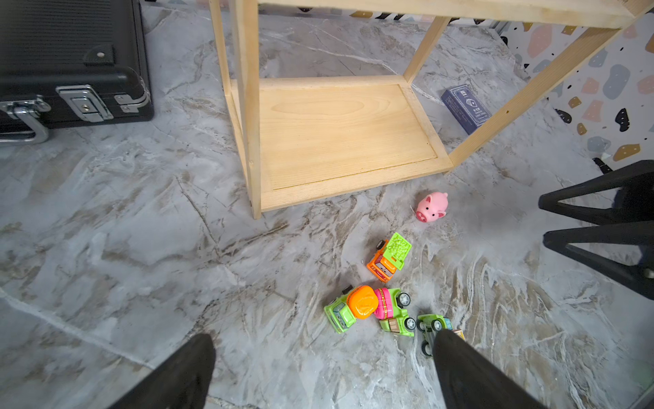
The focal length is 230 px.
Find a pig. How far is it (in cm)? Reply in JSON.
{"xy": [432, 206], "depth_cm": 30.5}
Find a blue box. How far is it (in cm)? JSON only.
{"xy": [462, 103], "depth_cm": 41.7}
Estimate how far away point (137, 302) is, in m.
0.213
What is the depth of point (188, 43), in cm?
34.2
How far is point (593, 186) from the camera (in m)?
0.221
